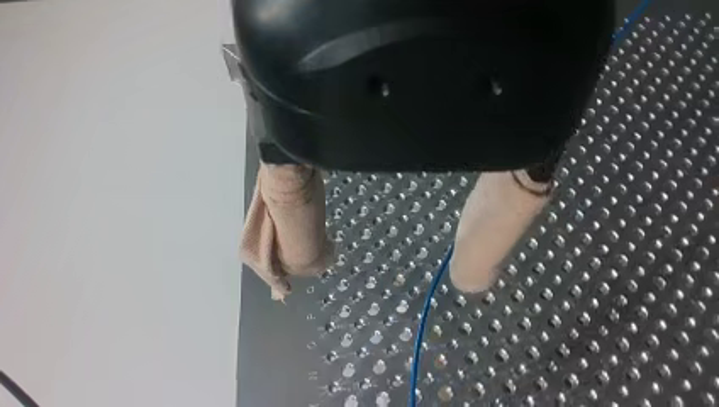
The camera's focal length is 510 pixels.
<question>Which is closer to the camera if you compare the point at (178, 165) and the point at (175, 350)?
A. the point at (175, 350)
B. the point at (178, 165)</question>
<answer>A</answer>
<question>Give the depth of the point at (653, 60) relative to the camera.
A. 18.8 inches
B. 6.5 inches
C. 3.8 inches
D. 11.0 inches</question>
<answer>A</answer>
<question>Please tell me the depth of the point at (351, 292) as seen from the camera.
A. 3.0 inches
B. 6.6 inches
C. 14.4 inches</question>
<answer>C</answer>
<question>What's the camera depth reading for the point at (696, 148)?
A. 16.6 inches
B. 6.7 inches
C. 10.6 inches</question>
<answer>A</answer>
<question>what is distance of the point at (239, 331) to the camera
A. 23.8 inches
B. 4.7 inches
C. 8.1 inches
D. 13.9 inches</question>
<answer>D</answer>
